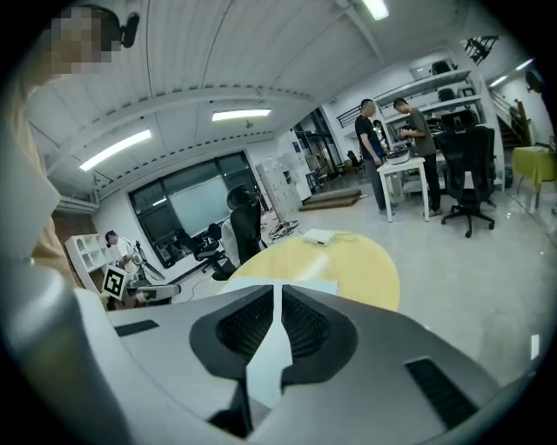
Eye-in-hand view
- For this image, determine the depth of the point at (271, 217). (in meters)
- approx. 4.33 meters
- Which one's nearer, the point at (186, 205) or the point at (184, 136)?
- the point at (184, 136)
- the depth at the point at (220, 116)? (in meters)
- approx. 1.88 meters
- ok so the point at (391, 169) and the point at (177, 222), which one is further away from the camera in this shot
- the point at (177, 222)
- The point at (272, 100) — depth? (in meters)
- approx. 2.48 meters
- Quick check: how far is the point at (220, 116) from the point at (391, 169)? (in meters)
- approx. 2.79 meters
